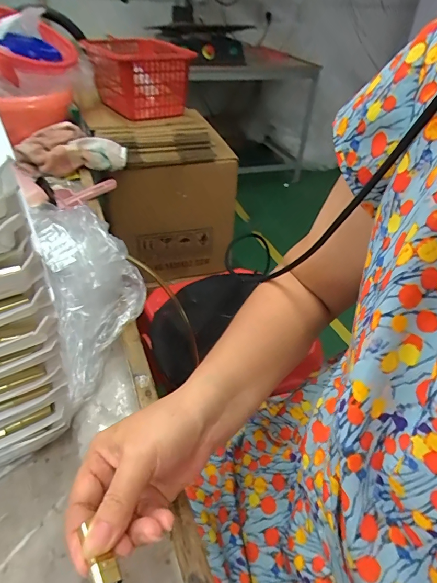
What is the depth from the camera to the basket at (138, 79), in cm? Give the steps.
Edges: (86, 56), (197, 56)
Physical size across the view ≈ 25.8 cm
Size in pixels = 197 − 86 = 111 px
Focal length ≈ 390 px
Depth = focal length × physical size / size in pixels = 390 × 25.8 / 111 = 90.6 cm
